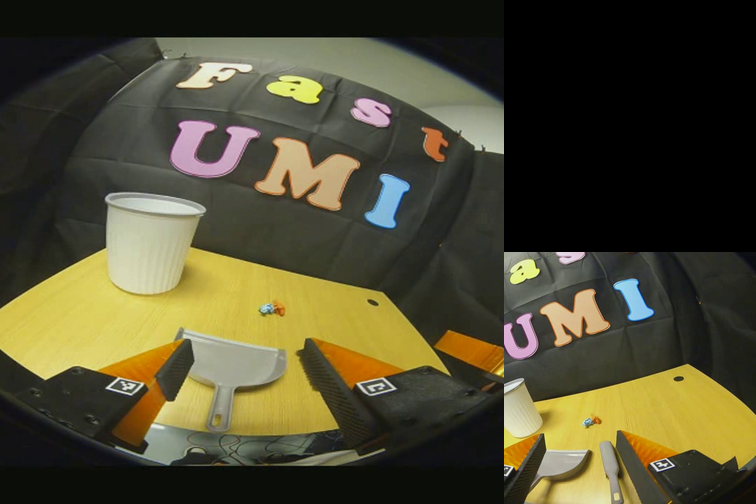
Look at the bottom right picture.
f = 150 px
**Question:** Report the depth value at the small grey broom at pixel 610,470.
a. 65.7 cm
b. 30.2 cm
c. 142.7 cm
**Answer:** b

**Question:** Could you tell me how far apart the small grey broom at pixel 610,470 and the dustpan at pixel 559,465 really are?
a. 36.0 cm
b. 18.4 cm
**Answer:** b

**Question:** Need the closer of the point at 576,290 and the dustpan at pixel 559,465 to the camera.
a. the point at 576,290
b. the dustpan at pixel 559,465
**Answer:** b

**Question:** How long would a straight line from the bin at pixel 513,408 to the point at 576,290 be?
a. 87.4 cm
b. 223.3 cm
c. 139.7 cm
d. 357.1 cm
**Answer:** a

**Question:** The point at 645,397 to the point at 584,292, how far?
a. 152.2 cm
b. 286.8 cm
c. 42.9 cm
d. 80.8 cm
**Answer:** d

**Question:** The point at 535,306 is how far from the camera?
a. 34.4 cm
b. 310.9 cm
c. 71.7 cm
d. 149.3 cm
**Answer:** c

**Question:** Given the bin at pixel 513,408 and the point at 584,292, return the one closer to the camera.
a. the point at 584,292
b. the bin at pixel 513,408
**Answer:** b

